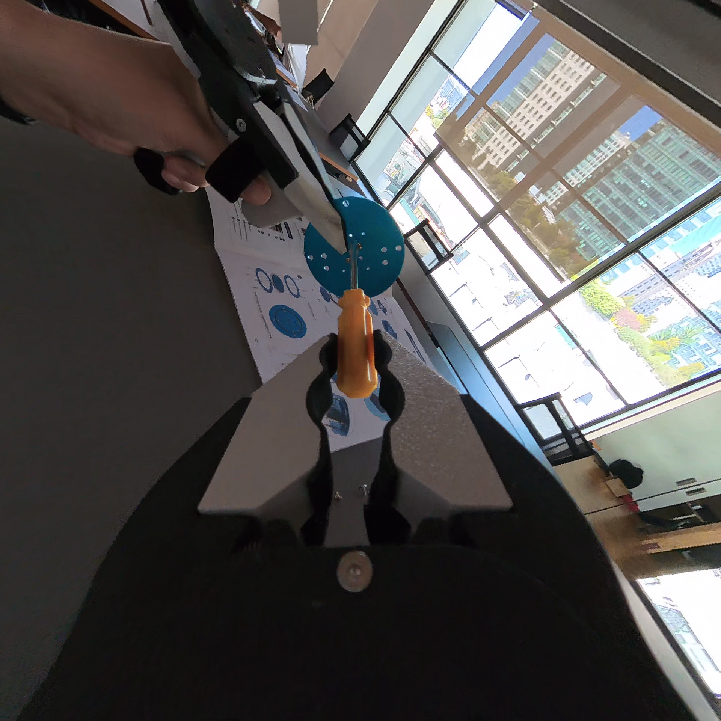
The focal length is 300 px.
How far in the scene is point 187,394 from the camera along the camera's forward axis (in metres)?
0.19

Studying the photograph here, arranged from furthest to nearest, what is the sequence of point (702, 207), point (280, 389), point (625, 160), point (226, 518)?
point (625, 160)
point (702, 207)
point (280, 389)
point (226, 518)

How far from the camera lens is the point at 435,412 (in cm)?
8.8

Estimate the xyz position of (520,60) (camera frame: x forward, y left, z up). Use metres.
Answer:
(3.244, -1.713, 3.216)

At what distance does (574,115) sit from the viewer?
2953 millimetres

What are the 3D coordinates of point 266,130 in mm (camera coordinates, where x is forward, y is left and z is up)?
(171, 53, 130)

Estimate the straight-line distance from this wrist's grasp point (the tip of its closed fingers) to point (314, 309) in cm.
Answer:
18.7

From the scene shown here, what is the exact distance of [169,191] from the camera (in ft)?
0.74

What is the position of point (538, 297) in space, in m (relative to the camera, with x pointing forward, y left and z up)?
(3.194, -1.881, 0.660)

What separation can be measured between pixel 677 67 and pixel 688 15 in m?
0.35

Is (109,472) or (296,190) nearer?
(109,472)

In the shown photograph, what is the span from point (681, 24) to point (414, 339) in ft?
12.67

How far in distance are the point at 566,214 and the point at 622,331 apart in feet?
4.14

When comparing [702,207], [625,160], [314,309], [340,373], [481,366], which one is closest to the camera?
[340,373]

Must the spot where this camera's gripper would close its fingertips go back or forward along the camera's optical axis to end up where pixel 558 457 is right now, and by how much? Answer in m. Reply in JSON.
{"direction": "forward", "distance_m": 1.640}

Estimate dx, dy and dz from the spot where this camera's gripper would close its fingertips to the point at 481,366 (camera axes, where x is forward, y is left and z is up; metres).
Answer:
(0.456, -0.246, -0.026)

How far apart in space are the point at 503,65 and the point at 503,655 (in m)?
4.95

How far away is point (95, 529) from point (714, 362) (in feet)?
12.22

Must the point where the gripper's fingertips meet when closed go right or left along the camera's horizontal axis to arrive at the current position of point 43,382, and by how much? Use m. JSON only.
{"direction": "left", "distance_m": 0.151}

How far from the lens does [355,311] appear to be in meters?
0.15

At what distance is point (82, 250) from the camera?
0.20m

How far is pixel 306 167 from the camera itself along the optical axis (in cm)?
20.0

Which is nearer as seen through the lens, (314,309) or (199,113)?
(199,113)

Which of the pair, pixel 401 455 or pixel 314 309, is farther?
pixel 314 309

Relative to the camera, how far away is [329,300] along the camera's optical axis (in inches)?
14.16

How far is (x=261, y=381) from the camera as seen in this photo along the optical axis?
23.1cm

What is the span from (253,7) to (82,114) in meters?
5.78
